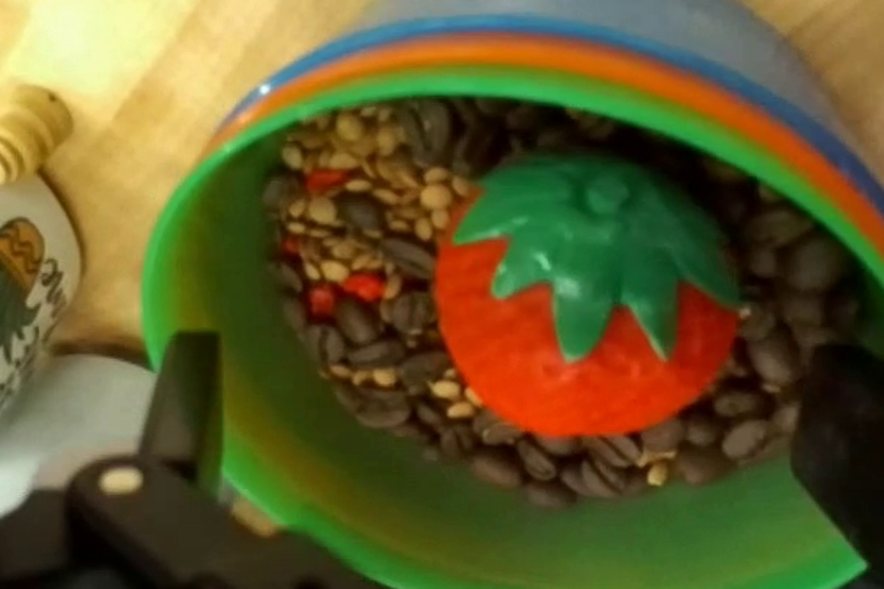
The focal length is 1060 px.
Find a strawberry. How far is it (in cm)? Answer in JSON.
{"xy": [583, 281], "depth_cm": 15.6}
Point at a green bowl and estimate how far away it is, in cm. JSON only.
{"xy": [686, 552], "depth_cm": 18.8}
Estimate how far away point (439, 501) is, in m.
0.213
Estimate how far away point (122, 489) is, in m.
0.111
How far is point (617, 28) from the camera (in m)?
0.142
